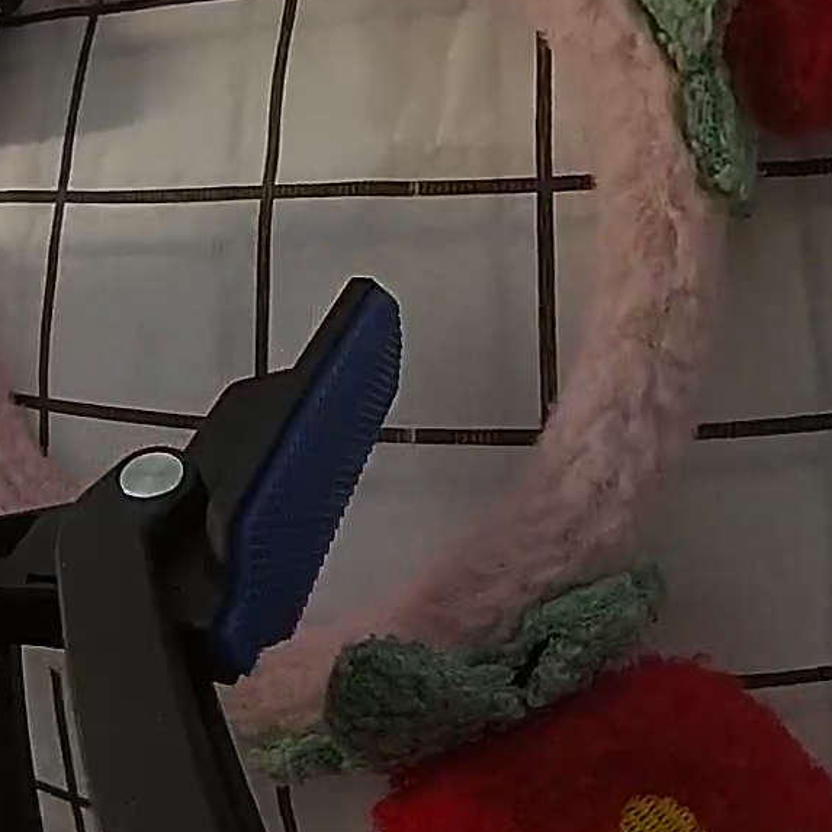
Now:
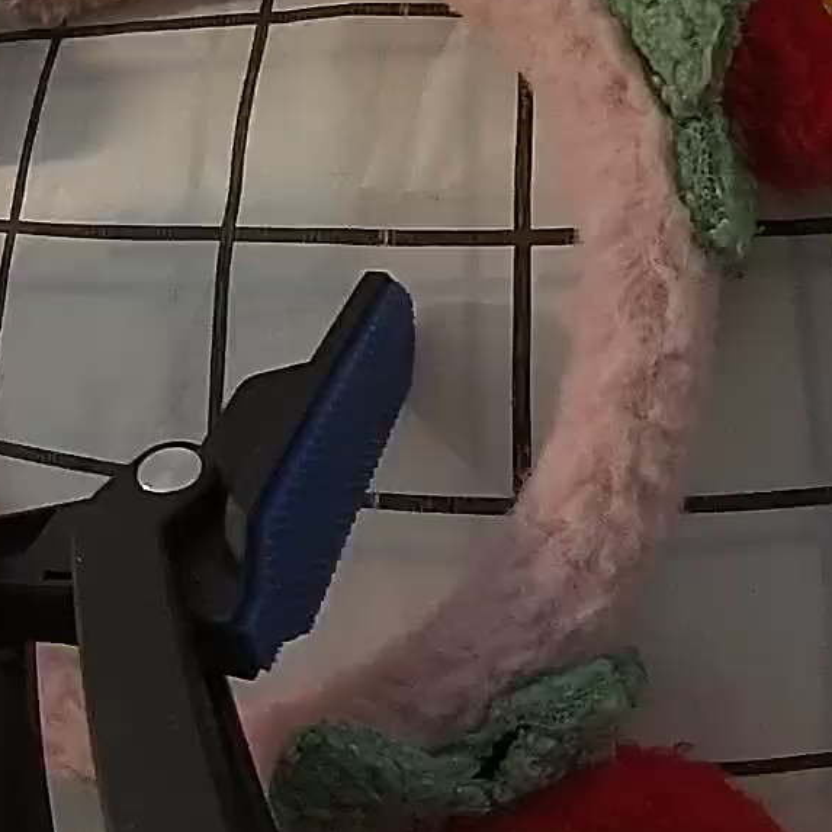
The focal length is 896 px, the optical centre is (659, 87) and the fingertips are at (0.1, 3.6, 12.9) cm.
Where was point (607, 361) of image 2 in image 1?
[623, 297]
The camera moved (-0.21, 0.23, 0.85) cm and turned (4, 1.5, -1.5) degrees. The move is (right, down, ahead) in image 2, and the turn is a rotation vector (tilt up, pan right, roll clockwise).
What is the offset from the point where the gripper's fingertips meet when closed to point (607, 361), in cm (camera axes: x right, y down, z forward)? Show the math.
In image 1: (623, 297)
Lens distortion: small
Corrected for the turn = (623, 297) rotated by (-4, -1.5, 1.5) degrees = (592, 363)
Shift in x = 592 − 607 = -15 px
Pixels from centre = 592 − 659 = -67 px
Depth = (focal length × move right − pixels from centre × move ahead) ÷ shift = (896 × (-0.21) − (-67) × 0.85) ÷ (-15) = (-188.16 − (-56.95)) ÷ (-15) = -131.21 ÷ (-15) = 8.7 cm
Right of the camera = (x − centre x) × depth ÷ focal length = (607 − 659) × 8.7 ÷ 896 = -0.5 cm
Down from the camera = (y − centre y) × depth ÷ focal length = (361 − 87) × 8.7 ÷ 896 = 2.7 cm
From the fingertips = (right, down, depth) − fingertips = (-0.5, 2.7, 8.7) − (0.1, 3.6, 12.9) = (-0.6, -0.9, -4.2) cm
Would the fingertips close on that exact spot? no
